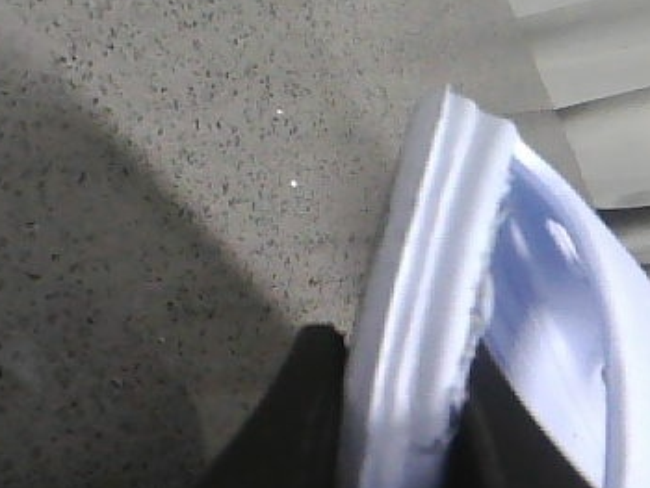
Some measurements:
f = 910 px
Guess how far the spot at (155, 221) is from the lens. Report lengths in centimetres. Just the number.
26.7
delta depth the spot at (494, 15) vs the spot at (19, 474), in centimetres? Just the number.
43.4
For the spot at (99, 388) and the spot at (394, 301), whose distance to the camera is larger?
spot at (99, 388)
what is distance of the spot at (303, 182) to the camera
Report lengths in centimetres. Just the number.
35.3
